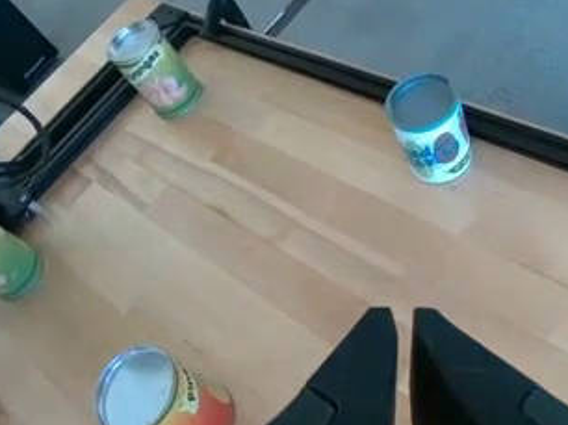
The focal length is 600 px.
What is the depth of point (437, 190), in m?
0.566
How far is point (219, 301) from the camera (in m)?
0.582
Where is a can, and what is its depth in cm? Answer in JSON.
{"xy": [422, 104], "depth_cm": 52.2}
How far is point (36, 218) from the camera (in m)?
0.739
